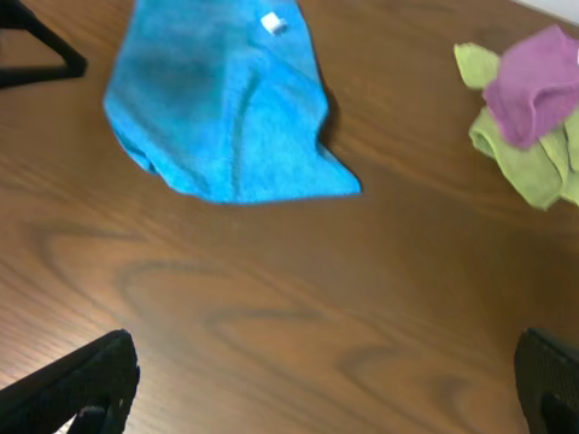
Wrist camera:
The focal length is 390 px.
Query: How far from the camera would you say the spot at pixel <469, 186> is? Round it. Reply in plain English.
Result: 44 cm from the camera.
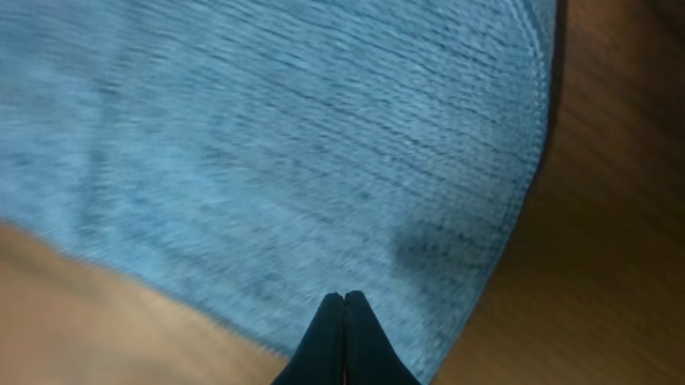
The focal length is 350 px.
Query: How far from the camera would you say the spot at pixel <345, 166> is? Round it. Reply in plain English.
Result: 12 cm from the camera.
